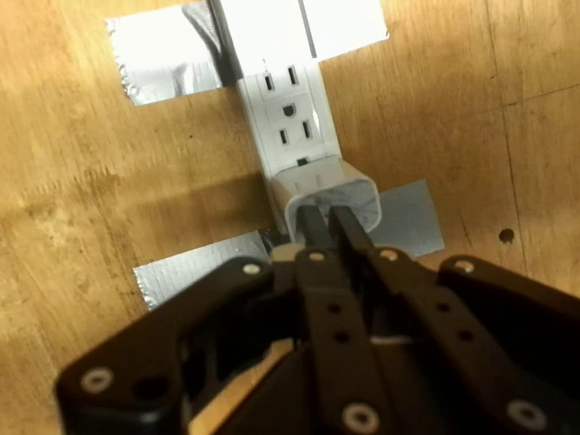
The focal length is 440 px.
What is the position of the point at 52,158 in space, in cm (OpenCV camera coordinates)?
(-13.8, -3.4, 24.7)

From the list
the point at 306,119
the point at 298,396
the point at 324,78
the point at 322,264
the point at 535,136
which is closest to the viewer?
the point at 298,396

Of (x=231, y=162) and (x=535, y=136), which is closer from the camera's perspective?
(x=231, y=162)

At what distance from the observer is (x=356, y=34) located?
258 mm

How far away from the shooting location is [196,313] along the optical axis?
0.324 ft

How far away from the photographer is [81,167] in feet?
0.82

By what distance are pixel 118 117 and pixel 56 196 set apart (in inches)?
2.36

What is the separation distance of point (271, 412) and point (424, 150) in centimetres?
23.0

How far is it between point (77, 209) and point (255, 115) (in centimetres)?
12.1

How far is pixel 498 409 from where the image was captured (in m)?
0.07

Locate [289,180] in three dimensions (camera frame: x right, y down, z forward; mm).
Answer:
(0, -18, 218)

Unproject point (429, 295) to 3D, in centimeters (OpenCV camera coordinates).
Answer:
(3.1, 1.8, 10.3)

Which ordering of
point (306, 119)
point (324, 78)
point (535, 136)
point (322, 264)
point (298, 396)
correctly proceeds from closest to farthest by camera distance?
point (298, 396), point (322, 264), point (306, 119), point (324, 78), point (535, 136)

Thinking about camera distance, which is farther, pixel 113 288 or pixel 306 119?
pixel 113 288

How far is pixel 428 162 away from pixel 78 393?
245mm

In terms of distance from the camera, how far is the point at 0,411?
271 mm

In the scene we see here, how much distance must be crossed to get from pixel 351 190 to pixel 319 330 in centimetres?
11.9

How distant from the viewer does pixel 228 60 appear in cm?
25.0

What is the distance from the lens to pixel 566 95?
0.28 meters

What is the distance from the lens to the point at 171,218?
0.26 meters

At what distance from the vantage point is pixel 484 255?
295mm

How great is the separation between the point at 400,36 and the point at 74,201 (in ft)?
0.70

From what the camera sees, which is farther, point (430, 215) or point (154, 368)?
point (430, 215)
